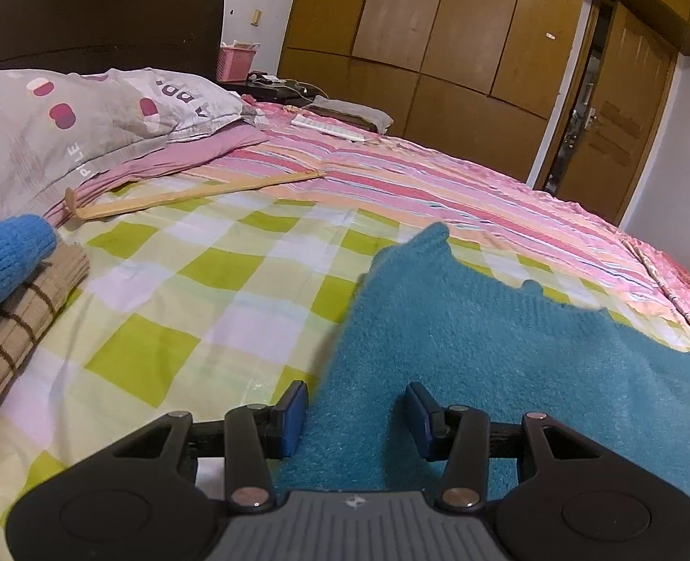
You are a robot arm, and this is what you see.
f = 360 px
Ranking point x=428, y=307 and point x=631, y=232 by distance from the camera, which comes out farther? Point x=631, y=232
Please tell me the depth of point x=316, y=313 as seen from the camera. ~249 mm
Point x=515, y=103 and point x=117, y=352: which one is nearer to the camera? Point x=117, y=352
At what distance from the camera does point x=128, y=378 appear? ~167 mm
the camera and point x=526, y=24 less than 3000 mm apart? Yes
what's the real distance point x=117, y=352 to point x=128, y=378 ~22 mm
